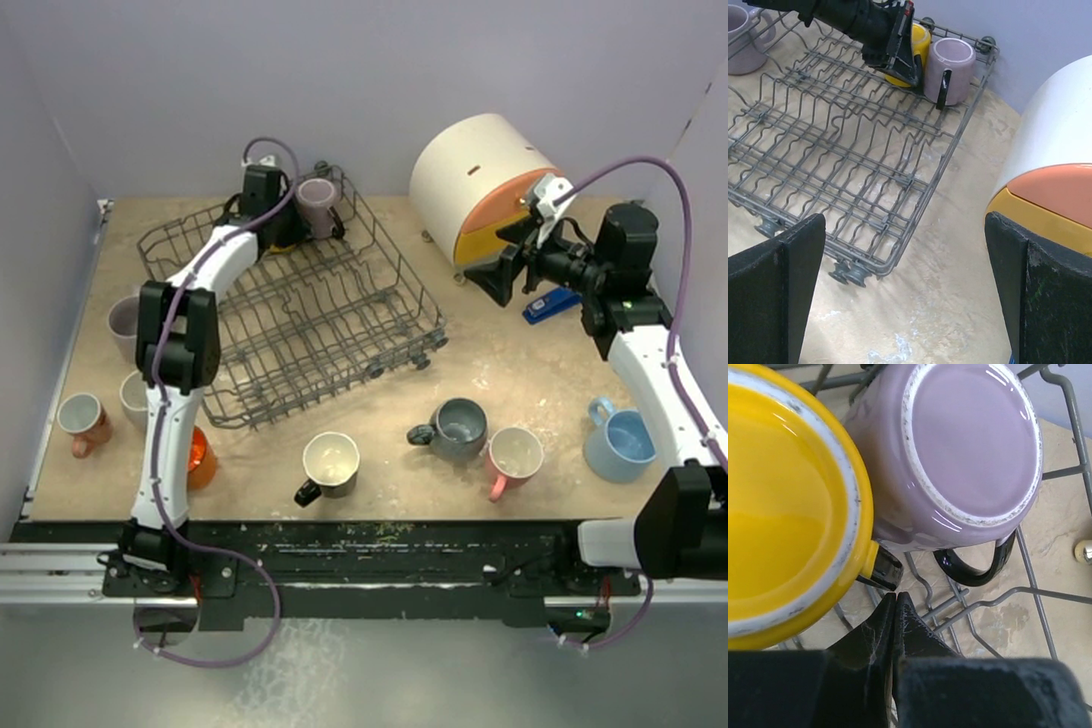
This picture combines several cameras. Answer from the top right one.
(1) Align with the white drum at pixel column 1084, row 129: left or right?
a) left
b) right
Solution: b) right
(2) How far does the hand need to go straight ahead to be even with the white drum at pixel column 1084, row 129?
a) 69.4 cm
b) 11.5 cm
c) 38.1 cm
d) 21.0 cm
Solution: b) 11.5 cm
